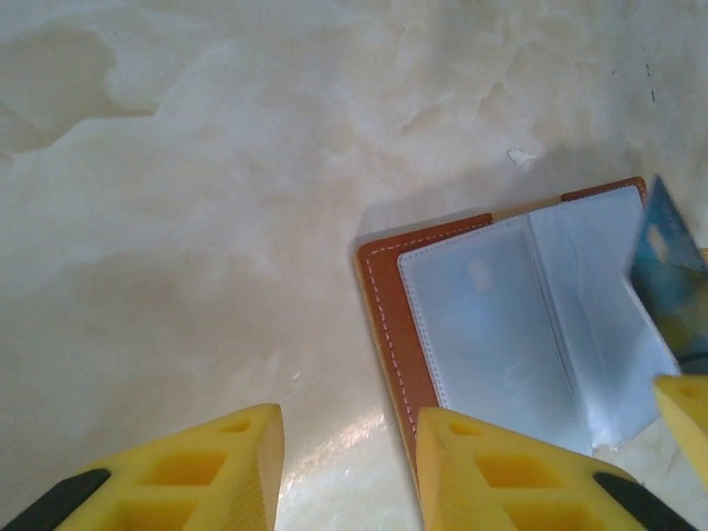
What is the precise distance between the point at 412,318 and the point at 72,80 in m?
0.113

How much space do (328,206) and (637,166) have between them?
0.567 feet

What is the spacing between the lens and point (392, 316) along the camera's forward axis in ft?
0.447

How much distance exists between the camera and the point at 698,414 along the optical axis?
0.370ft

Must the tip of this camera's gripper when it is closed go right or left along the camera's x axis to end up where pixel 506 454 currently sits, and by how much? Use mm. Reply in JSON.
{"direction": "right", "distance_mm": 25}

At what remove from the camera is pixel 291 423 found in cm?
12.3

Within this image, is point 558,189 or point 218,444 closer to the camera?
point 218,444

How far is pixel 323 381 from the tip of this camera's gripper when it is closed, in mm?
35

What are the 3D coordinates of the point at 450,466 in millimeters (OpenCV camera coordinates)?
(16, 30, 67)

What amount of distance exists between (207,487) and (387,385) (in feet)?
0.275

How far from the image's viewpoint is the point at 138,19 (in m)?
0.116

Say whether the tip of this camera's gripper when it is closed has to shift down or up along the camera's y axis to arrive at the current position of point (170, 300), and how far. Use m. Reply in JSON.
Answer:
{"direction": "up", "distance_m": 0.026}

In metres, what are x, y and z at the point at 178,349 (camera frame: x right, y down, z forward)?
(-0.043, 0.021, 0.112)

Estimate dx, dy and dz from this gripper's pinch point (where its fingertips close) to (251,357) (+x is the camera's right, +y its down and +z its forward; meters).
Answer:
(-0.027, -0.010, 0.026)

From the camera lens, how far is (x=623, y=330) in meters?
0.179

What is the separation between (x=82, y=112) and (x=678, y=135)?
0.280m

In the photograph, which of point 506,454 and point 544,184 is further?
point 544,184

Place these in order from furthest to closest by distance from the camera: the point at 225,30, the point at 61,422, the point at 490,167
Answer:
the point at 490,167 > the point at 225,30 > the point at 61,422

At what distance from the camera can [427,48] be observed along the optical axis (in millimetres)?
161

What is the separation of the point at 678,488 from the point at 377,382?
0.560ft

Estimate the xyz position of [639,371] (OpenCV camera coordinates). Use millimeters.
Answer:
(123, 43, 180)

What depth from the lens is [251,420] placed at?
3.23 inches

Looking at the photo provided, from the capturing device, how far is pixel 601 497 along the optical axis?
0.058 m

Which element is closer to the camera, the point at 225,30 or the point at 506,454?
the point at 506,454

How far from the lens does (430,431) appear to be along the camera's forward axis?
0.081m

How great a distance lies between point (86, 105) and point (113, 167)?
17mm

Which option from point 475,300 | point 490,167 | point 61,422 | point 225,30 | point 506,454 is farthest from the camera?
point 490,167
